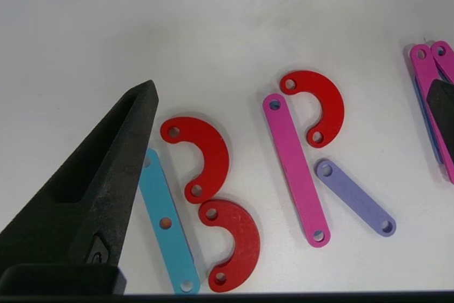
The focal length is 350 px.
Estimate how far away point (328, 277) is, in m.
0.291
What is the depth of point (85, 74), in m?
0.284
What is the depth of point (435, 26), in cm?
32.8
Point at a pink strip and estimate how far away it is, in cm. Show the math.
Pixel: (279, 120)
Endpoints: (271, 94), (321, 246)
Size in the image = sqrt((321 - 271)^2 + (246 - 94)^2) = 160 px
Actual size ≈ 13.1 cm
Depth = focal length * actual size / size in the image = 350 * 13.1 / 160 = 28.7 cm
